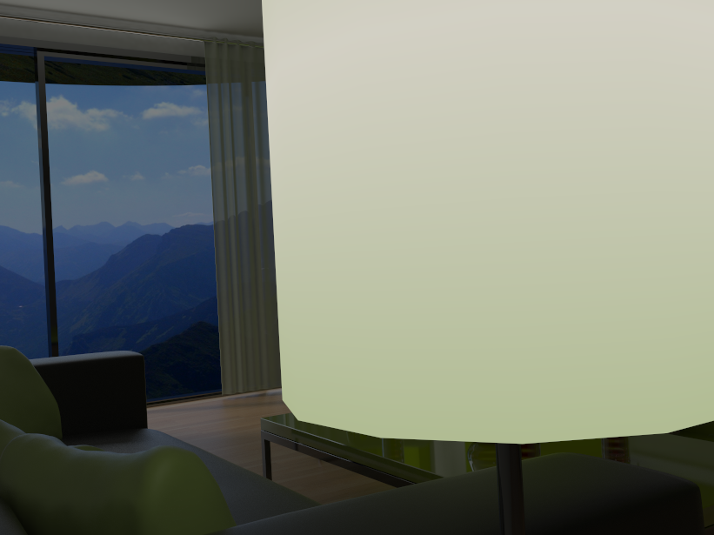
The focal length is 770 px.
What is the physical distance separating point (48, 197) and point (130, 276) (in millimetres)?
6361

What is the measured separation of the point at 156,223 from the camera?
446 inches

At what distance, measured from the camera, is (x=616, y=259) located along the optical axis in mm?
357

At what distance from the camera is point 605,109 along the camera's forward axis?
36 cm

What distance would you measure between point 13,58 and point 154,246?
3.24 m

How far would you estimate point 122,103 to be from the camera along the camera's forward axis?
36.8 ft

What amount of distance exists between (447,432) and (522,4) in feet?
0.66

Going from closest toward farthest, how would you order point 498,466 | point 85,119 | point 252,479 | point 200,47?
point 498,466, point 252,479, point 200,47, point 85,119

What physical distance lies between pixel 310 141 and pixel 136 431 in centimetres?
257

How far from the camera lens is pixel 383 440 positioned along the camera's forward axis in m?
2.52

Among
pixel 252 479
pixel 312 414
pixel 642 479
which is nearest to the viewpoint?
pixel 312 414

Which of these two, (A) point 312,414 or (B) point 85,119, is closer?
(A) point 312,414

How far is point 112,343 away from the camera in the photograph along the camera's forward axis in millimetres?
11141

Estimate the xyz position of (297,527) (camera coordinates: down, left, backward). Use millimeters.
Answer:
(297, 68, -884)

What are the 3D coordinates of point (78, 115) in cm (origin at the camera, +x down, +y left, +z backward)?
(-219, 401, -1100)

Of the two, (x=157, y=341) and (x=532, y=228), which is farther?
(x=157, y=341)

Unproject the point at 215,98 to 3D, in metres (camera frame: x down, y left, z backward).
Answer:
(-1.21, 1.02, -5.51)

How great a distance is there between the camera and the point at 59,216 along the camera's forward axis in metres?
10.9

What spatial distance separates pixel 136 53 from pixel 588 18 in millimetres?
5407

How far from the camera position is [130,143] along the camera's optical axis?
442 inches

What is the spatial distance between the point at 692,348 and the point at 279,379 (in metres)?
5.49

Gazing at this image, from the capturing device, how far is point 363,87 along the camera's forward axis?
0.38 metres

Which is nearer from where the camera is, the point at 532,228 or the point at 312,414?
the point at 532,228
